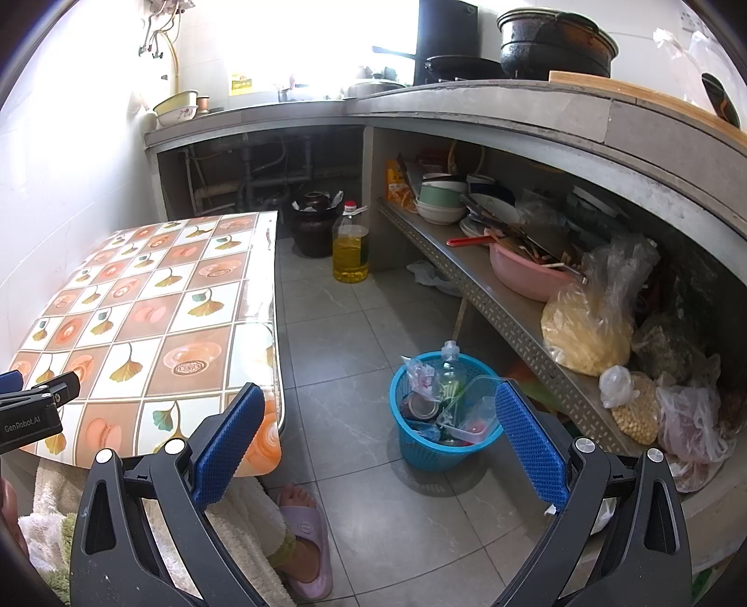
Prompt: Which is closest to the camera between the yellow oil bottle and the pink slipper?
Response: The pink slipper

Prompt: Determine the physical width of the yellow oil bottle.
Response: Approximately 5.7 inches

